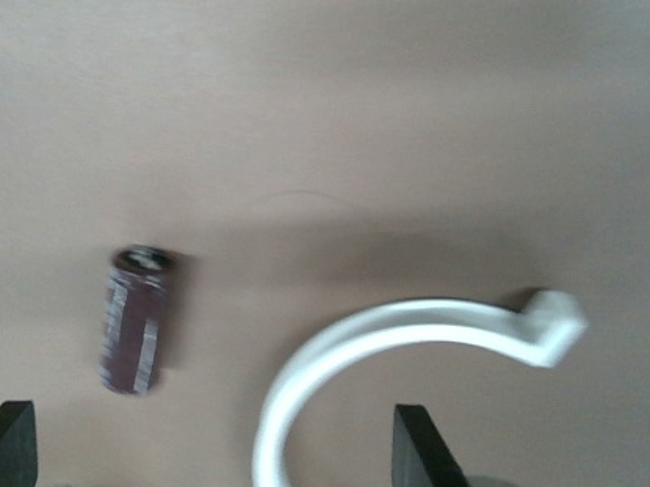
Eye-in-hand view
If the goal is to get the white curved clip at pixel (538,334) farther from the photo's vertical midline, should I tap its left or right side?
left
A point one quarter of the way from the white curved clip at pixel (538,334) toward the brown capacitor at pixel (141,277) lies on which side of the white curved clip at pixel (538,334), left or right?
left
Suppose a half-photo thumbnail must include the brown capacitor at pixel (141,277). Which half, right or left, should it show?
left
